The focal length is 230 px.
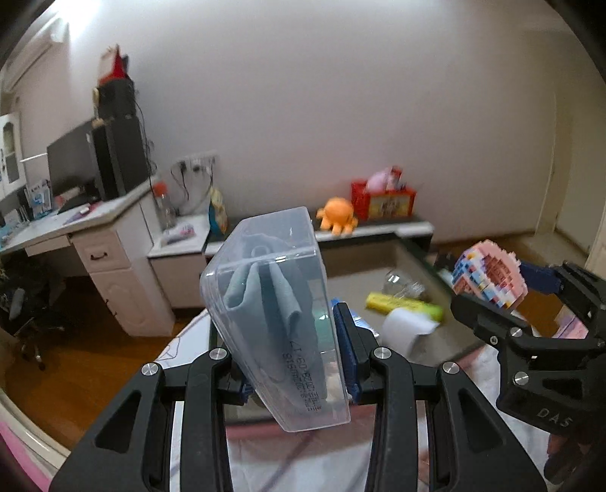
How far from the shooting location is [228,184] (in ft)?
4.02

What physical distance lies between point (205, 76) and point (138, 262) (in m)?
0.98

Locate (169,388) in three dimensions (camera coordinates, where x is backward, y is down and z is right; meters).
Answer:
(-0.062, 0.049, -0.044)

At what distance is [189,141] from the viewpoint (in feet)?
3.48

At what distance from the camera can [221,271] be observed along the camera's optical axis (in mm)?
67

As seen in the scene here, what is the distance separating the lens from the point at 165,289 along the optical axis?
1.07 metres

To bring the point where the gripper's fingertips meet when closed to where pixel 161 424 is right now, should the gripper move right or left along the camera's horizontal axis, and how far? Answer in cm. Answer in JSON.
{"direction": "left", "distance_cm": 4.2}

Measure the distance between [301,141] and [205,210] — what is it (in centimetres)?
66.7

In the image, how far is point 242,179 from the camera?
1.22m

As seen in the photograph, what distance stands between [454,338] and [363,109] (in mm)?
1257

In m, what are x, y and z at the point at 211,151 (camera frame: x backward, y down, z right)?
(-1.115, -0.525, -0.457)

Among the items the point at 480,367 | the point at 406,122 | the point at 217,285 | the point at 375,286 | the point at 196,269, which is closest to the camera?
the point at 217,285

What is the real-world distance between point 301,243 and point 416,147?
153.0 centimetres

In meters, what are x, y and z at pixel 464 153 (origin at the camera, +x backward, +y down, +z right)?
(-1.285, -0.705, 1.233)

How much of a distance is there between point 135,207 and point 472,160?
2190 mm

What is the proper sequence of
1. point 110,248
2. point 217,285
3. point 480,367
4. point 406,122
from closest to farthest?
point 217,285
point 480,367
point 110,248
point 406,122

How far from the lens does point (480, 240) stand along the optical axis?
1.74 m

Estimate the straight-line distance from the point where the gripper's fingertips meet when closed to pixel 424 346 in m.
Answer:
0.20

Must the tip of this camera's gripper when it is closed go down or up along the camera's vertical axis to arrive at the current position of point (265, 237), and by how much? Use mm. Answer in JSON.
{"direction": "up", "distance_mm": 39}

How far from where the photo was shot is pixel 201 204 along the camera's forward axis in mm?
1240

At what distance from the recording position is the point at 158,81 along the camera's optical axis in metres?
0.84

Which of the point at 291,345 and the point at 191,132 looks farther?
the point at 191,132

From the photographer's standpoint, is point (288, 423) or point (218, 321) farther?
point (288, 423)

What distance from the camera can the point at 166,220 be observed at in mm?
1128

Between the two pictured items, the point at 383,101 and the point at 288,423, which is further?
the point at 383,101

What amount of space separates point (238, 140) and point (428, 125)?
116.5cm

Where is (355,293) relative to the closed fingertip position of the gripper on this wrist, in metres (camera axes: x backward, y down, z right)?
(-0.190, 0.028, 0.083)
